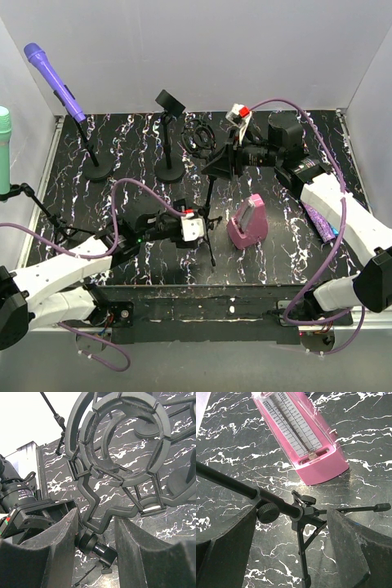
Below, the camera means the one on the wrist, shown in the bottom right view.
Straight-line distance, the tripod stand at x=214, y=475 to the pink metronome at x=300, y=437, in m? Around 0.147 m
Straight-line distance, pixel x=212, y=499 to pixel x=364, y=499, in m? Around 0.419 m
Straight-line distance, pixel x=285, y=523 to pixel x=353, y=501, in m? Around 0.144 m
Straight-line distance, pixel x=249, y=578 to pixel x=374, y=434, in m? Around 0.387 m
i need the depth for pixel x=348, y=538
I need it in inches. Around 3.5 in
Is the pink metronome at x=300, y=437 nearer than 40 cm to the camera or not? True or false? True
